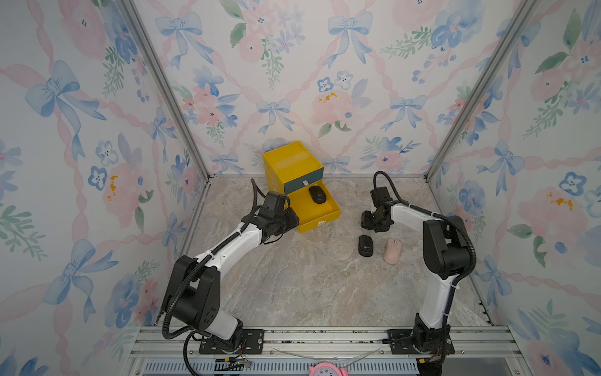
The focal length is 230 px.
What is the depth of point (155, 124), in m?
0.861
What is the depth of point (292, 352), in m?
0.745
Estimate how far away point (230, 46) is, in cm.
81.2
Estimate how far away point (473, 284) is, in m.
0.931
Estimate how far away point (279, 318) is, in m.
0.809
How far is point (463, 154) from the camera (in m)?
1.016
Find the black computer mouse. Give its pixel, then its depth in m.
(366, 242), 0.978 m
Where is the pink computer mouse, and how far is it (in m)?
(392, 251), 0.942 m
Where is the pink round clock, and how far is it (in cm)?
(321, 368), 69.1 cm
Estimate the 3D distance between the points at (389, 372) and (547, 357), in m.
0.440
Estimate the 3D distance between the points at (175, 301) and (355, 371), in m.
0.608
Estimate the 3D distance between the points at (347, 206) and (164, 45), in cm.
93.9
